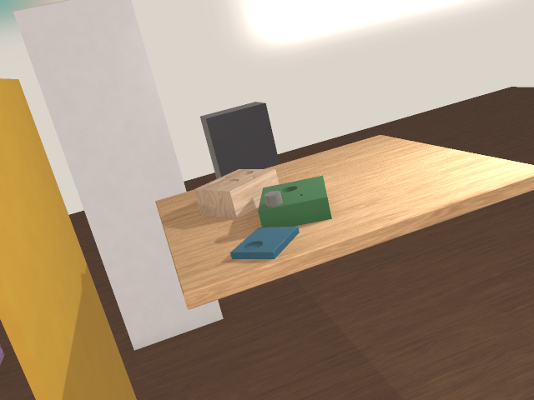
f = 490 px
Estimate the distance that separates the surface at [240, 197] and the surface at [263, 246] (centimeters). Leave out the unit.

24.8

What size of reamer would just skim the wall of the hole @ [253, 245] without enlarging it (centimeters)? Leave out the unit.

3.7

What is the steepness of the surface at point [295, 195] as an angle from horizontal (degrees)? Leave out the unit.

3

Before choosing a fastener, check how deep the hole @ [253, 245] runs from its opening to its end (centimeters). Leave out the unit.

0.6

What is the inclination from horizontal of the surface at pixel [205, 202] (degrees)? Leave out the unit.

90

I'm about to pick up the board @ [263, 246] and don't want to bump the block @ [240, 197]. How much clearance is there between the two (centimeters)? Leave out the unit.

13.3

